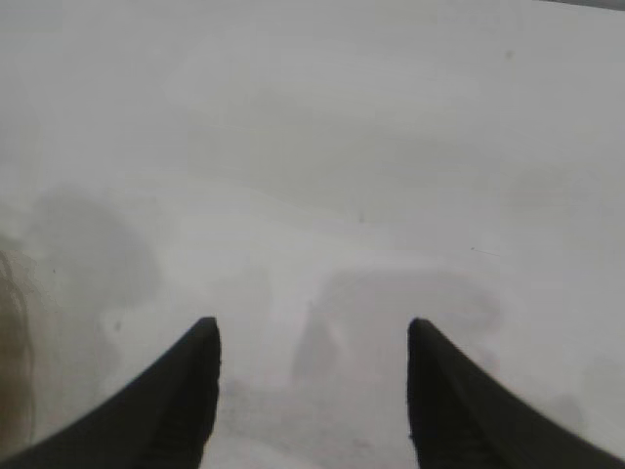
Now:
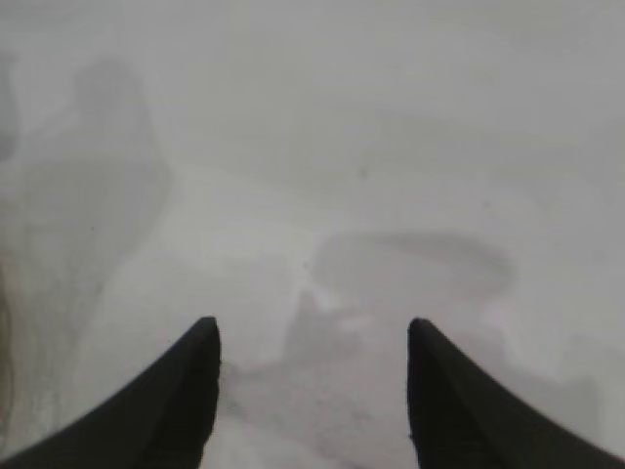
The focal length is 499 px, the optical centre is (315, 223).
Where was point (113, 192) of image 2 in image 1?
[132, 232]
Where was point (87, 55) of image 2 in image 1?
[110, 106]
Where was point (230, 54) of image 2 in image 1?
[242, 107]
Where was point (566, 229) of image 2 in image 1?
[549, 267]
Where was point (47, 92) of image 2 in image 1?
[72, 140]
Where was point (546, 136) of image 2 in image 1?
[528, 183]
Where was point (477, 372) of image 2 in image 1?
on the gripper
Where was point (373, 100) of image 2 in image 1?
[371, 149]
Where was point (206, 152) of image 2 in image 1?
[218, 196]
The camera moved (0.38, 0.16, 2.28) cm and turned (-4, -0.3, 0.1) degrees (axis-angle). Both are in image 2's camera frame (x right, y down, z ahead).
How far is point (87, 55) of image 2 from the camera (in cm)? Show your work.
In image 1: (110, 106)
Lens distortion: small
With the camera's turn undone = (110, 106) rotated by (4, 0.3, -0.1) degrees = (109, 69)
Shift in x = 109 - 87 = 22 px
Pixels from centre = 109 - 315 = -206 px
Depth = (focal length * move right - pixels from centre * move ahead) / shift = (499 * 0.38 - (-206) * 2.28) / 22 = (189.62 - (-469.68)) / 22 = 659.3 / 22 = 30.0 cm
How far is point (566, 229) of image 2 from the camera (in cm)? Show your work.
In image 1: (549, 267)
Lens distortion: small
With the camera's turn undone = (549, 267) rotated by (4, 0.3, -0.1) degrees = (551, 232)
Shift in x = 551 - 566 = -15 px
Pixels from centre = 551 - 315 = 236 px
Depth = (focal length * move right - pixels from centre * move ahead) / shift = (499 * 0.38 - 236 * 2.28) / (-15) = (189.62 - 538.08) / (-15) = -348.46 / (-15) = 23.2 cm
